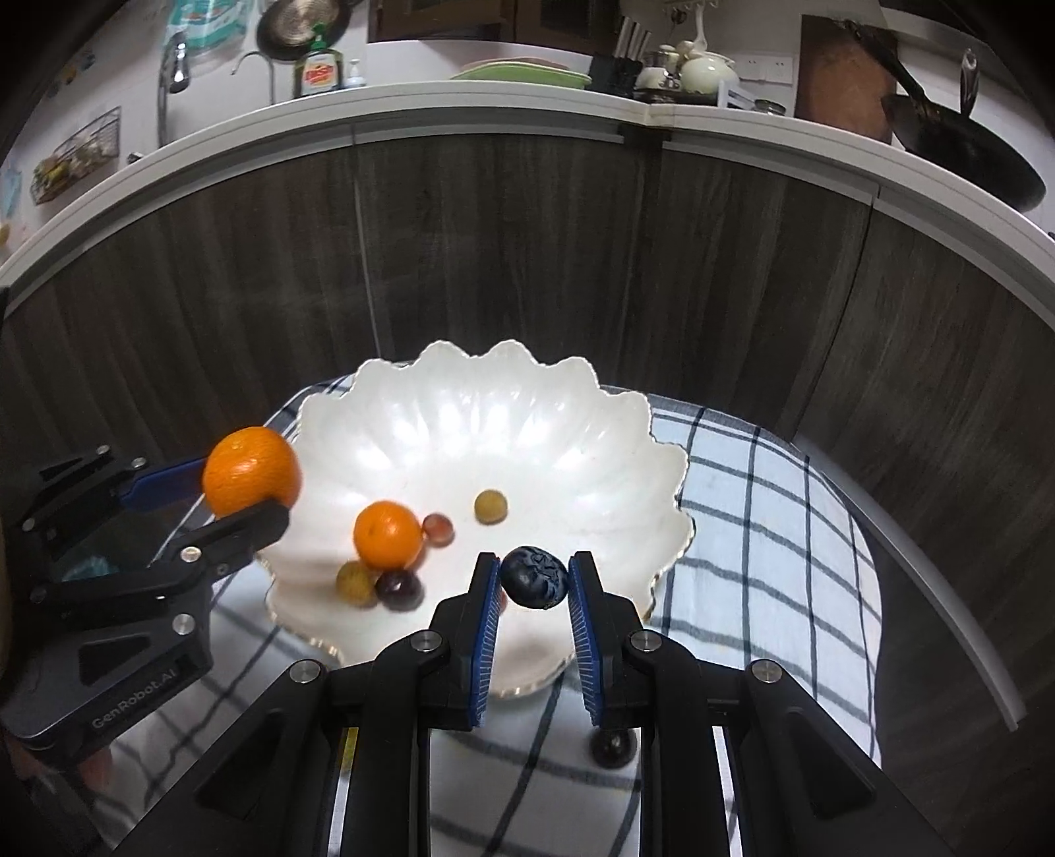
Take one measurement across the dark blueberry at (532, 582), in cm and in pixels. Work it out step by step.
Real size ~ 1.7 cm
Edge pixels: (523, 606), (544, 551)
Size in pixels = sqrt((544 - 523)**2 + (606 - 551)**2) = 59 px
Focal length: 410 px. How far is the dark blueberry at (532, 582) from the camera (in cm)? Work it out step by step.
Distance from the camera = focal length * real size / size in pixels = 410 * 1.7 / 59 = 11.8 cm
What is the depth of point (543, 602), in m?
0.11
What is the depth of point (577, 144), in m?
0.46
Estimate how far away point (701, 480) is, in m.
0.32
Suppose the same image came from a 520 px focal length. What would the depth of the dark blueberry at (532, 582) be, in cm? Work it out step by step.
Distance from the camera = focal length * real size / size in pixels = 520 * 1.7 / 59 = 15.0 cm
